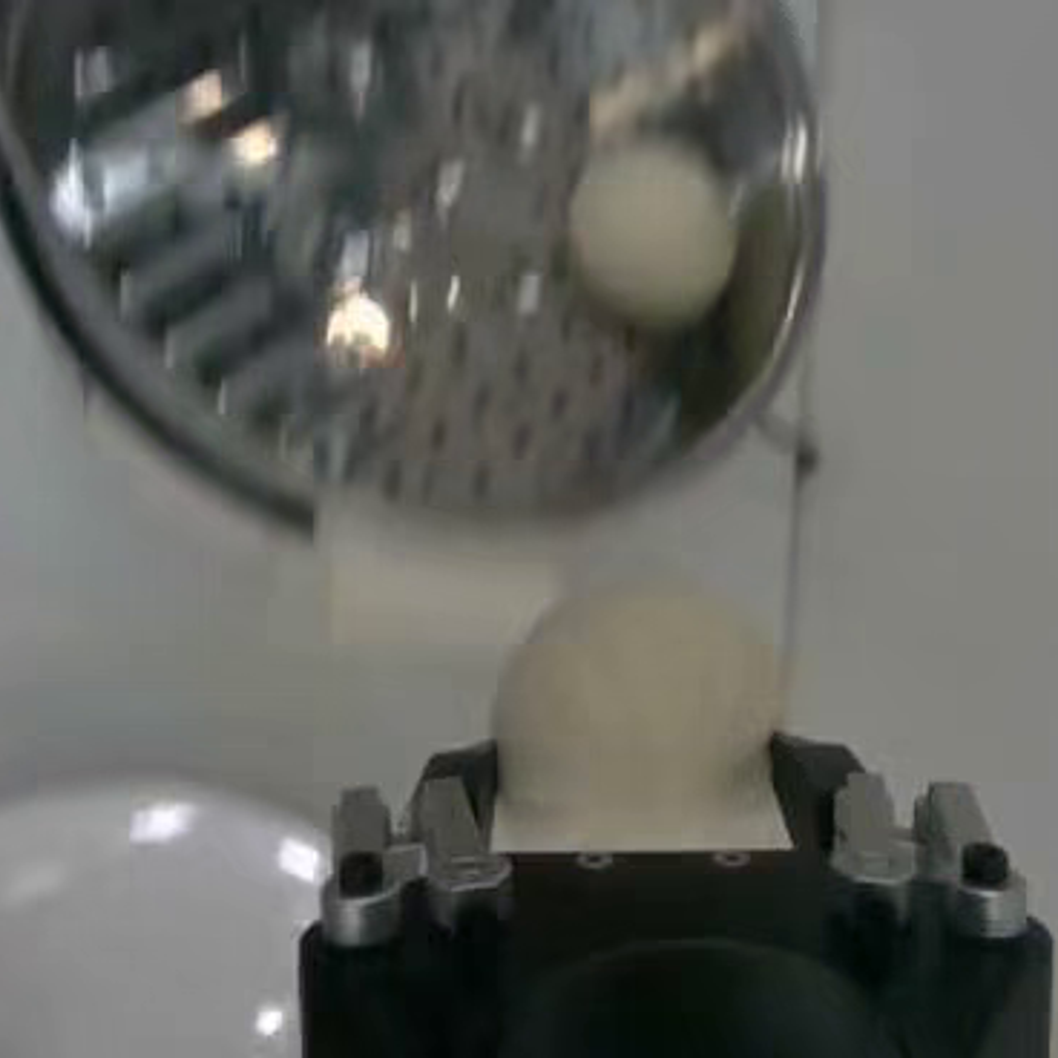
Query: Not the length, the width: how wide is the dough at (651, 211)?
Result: approx. 65 mm
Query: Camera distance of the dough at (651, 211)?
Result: approx. 371 mm
